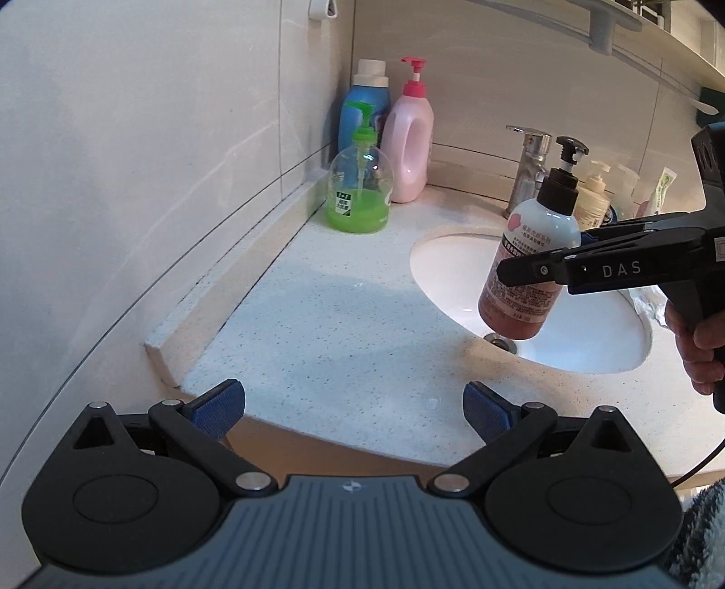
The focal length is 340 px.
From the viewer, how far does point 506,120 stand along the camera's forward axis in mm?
501

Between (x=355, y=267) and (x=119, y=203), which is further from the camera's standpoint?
(x=355, y=267)

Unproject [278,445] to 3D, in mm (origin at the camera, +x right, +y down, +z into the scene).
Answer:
(-56, 106, 231)

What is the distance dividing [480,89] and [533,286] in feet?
1.570

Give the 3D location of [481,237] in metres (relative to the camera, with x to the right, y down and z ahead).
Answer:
(0.199, -0.102, 0.499)

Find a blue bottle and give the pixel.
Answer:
[353,121]

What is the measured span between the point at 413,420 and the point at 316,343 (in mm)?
104

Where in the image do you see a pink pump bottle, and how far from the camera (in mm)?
(410, 150), 467 mm

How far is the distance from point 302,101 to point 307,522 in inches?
17.22

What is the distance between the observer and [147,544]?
1.44 inches

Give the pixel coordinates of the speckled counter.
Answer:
[326,335]

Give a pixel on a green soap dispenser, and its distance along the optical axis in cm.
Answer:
(360, 200), 40.4 cm

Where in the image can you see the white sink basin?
(453, 272)

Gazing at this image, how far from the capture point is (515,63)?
430 mm

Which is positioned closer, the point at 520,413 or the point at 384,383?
the point at 520,413

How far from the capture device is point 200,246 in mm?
253

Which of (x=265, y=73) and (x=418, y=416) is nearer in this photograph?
(x=418, y=416)

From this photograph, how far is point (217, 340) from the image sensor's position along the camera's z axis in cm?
27.3

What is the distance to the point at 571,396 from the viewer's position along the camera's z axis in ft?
0.810

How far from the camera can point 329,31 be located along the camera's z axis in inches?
14.60

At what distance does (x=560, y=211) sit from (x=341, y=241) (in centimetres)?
27.6

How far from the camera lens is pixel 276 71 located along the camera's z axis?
287 mm

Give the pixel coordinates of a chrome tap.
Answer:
[528,168]
